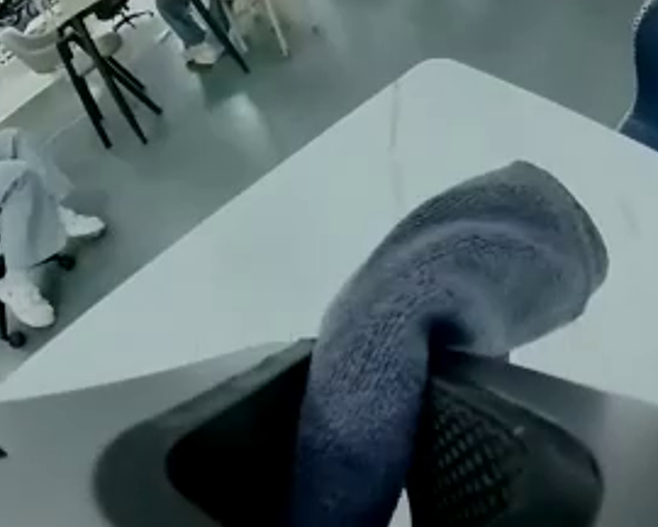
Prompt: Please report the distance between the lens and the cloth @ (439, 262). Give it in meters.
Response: 0.084 meters

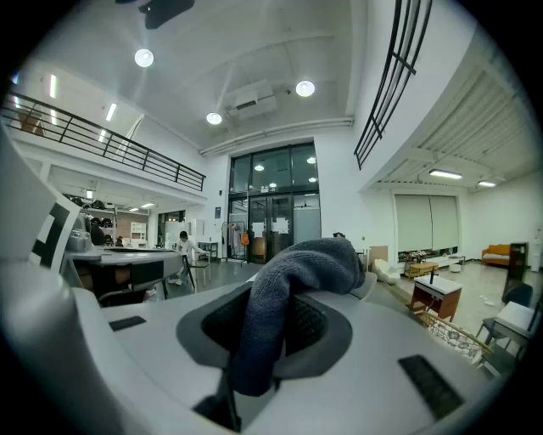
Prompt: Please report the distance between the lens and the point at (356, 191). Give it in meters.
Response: 3.358 meters

